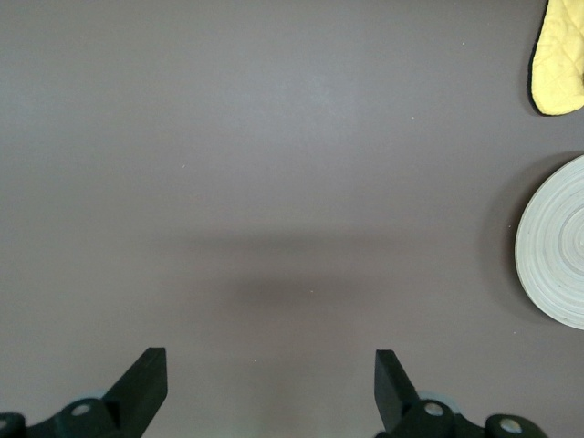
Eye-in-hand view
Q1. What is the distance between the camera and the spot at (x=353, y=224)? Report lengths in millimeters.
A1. That's 576 mm.

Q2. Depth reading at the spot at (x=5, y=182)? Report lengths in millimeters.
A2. It's roughly 571 mm from the lens.

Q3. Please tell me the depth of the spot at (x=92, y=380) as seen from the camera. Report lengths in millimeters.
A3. Approximately 633 mm.

